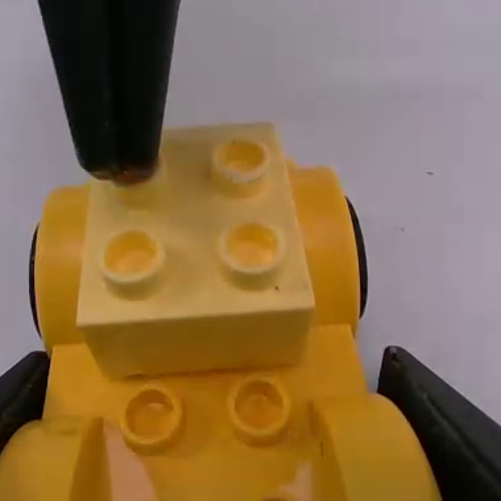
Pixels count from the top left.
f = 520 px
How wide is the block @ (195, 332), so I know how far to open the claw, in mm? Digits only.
33
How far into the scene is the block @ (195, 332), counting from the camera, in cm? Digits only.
7.5
